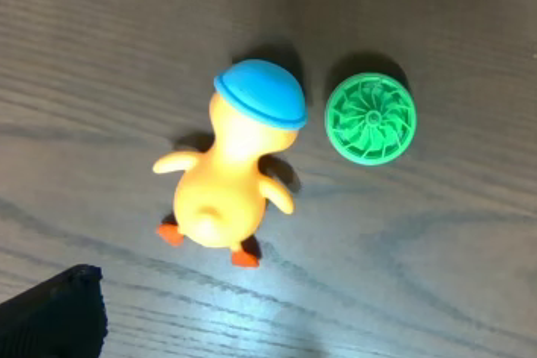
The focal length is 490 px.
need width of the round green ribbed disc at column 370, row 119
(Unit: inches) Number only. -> 2
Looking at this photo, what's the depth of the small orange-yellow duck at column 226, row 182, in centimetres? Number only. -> 26
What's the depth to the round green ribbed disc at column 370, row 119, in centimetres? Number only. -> 27
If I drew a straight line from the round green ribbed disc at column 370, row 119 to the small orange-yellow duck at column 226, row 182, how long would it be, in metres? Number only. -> 0.09
